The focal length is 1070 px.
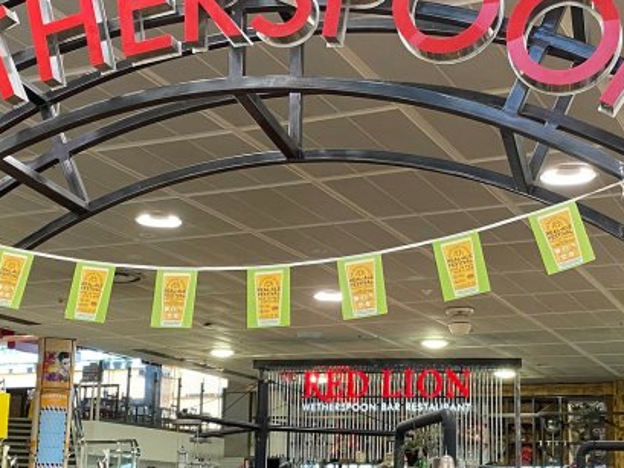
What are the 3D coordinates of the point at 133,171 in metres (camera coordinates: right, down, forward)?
(-1.25, -0.43, 7.57)

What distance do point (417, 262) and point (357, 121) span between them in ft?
12.2

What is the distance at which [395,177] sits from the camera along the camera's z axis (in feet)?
25.1

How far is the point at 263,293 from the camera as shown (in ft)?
13.1

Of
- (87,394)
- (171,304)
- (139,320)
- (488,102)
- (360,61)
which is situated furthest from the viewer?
(87,394)

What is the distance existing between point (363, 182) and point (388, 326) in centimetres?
585

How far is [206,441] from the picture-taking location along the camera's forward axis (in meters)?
20.9

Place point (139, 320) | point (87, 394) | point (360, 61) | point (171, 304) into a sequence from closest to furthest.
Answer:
point (171, 304) → point (360, 61) → point (139, 320) → point (87, 394)

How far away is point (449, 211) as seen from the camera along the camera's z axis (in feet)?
27.8

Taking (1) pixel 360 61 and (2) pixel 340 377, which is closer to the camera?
(1) pixel 360 61

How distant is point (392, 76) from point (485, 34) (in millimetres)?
2680

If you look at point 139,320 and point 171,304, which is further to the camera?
point 139,320

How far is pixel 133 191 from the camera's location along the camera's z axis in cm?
425

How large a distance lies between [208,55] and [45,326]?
9303 millimetres

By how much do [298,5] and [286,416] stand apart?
12955 millimetres

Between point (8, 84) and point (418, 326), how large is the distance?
10124mm

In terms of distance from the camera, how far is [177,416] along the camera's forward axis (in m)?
16.8

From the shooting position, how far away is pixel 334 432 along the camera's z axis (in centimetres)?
1526

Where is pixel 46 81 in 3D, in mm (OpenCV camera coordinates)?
(-913, -521, 3736)

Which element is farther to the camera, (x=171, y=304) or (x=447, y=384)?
(x=447, y=384)

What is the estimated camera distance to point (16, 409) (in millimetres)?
15237

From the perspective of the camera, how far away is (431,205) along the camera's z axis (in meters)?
8.31

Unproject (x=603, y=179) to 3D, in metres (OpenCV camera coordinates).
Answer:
(2.05, -0.38, 7.53)
